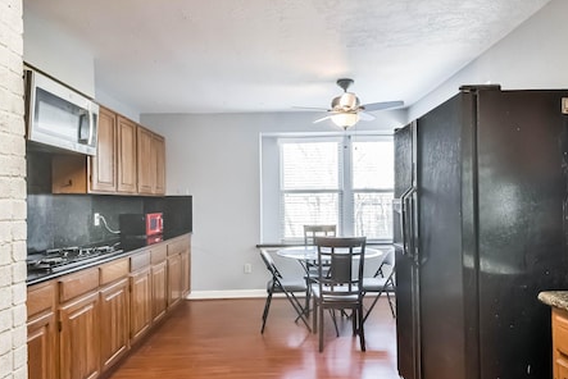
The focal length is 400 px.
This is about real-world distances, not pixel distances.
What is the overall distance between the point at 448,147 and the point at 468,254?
497mm

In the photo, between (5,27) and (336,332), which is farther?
(336,332)

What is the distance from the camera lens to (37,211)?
2.97 metres

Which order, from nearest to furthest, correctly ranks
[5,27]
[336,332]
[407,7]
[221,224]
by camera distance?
[5,27], [407,7], [336,332], [221,224]

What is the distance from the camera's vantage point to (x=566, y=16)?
7.62 feet

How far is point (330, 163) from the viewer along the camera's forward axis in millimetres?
5424

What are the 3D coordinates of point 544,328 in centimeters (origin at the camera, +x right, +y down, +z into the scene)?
(111, 59, 167)

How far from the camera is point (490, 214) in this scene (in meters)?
1.69

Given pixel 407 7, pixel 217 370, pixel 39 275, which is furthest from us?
pixel 217 370

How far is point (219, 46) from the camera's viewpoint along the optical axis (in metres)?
3.05

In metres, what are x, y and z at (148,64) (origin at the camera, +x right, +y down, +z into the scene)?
(-1.14, -1.04, 3.42)

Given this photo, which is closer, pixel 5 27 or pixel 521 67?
pixel 5 27

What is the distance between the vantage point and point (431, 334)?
2.11 metres

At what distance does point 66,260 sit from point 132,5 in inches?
65.1

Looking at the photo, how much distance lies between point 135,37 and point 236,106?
2131 mm

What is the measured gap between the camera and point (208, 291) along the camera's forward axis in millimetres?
5171

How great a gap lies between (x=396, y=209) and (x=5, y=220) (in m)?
2.10

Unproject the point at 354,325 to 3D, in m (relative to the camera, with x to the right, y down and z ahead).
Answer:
(0.66, 1.27, 3.67)

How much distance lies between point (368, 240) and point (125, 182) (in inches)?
123

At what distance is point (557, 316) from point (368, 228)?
13.0 feet

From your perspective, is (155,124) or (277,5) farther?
(155,124)

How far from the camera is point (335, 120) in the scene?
393cm

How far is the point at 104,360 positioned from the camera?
8.90 ft
